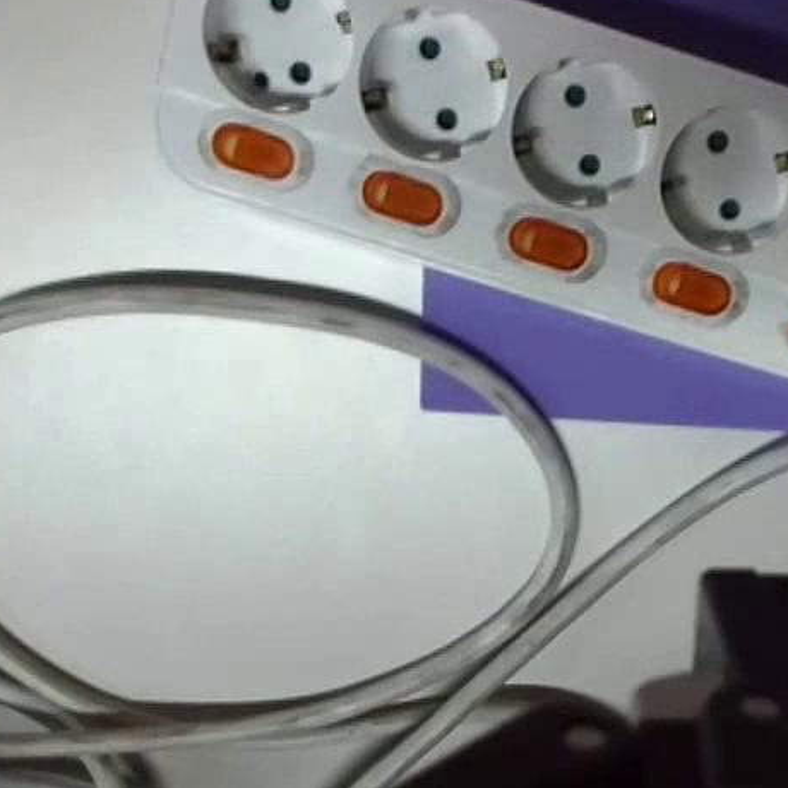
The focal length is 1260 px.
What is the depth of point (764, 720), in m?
0.126
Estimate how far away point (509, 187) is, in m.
0.341
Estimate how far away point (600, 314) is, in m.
0.355
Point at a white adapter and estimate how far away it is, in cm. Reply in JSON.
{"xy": [602, 173], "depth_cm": 35.5}
